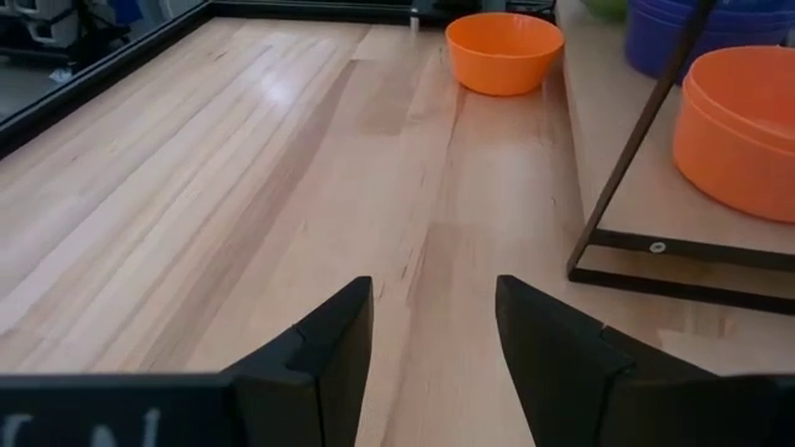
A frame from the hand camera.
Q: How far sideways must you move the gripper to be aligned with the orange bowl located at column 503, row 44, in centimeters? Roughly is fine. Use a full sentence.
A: Compared with the fingertips, the orange bowl located at column 503, row 44 sits off to the side by 10 cm right.
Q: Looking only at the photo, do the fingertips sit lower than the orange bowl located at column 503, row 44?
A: Yes.
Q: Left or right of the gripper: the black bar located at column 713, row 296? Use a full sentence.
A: Measured against the claw, the black bar located at column 713, row 296 lies right.
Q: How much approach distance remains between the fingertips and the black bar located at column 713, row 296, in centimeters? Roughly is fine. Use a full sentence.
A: The gripper's remaining advance to be level with the black bar located at column 713, row 296 is 12 cm.
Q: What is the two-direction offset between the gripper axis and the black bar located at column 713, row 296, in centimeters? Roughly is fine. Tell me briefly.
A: It's 18 cm right and 7 cm down.
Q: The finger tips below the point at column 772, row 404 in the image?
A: No.
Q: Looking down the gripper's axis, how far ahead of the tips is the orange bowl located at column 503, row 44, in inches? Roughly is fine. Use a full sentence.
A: The fingertips would come level with the orange bowl located at column 503, row 44 after a forward move of 16 in.
